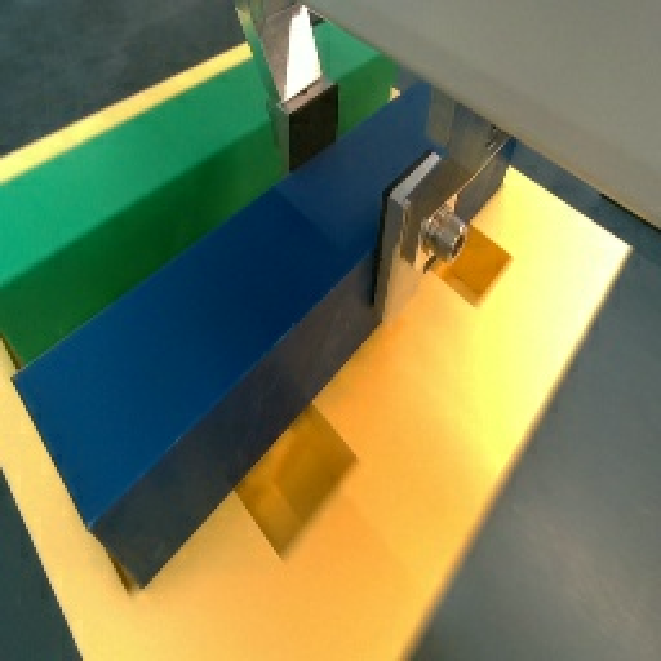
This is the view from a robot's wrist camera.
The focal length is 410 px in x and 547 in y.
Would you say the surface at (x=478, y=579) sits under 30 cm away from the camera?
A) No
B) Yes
B
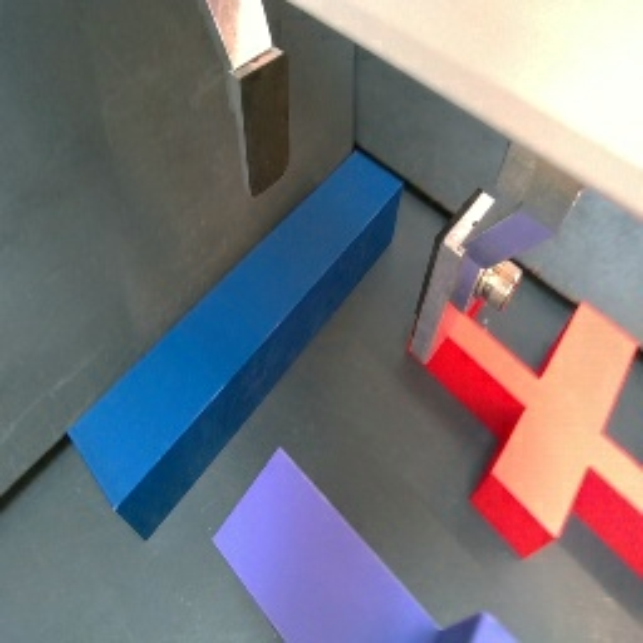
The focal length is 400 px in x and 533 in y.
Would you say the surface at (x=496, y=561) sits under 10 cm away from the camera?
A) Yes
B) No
B
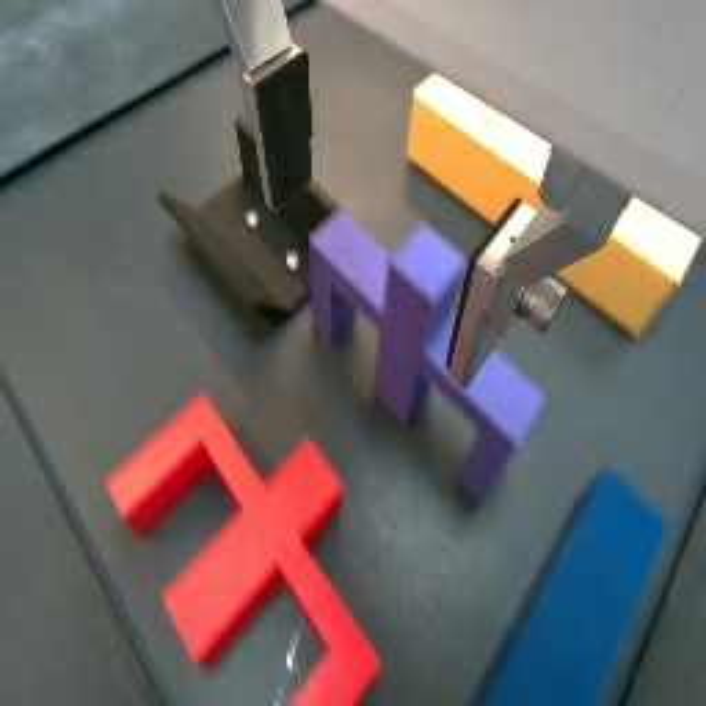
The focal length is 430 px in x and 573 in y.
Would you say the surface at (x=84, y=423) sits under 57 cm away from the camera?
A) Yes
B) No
A
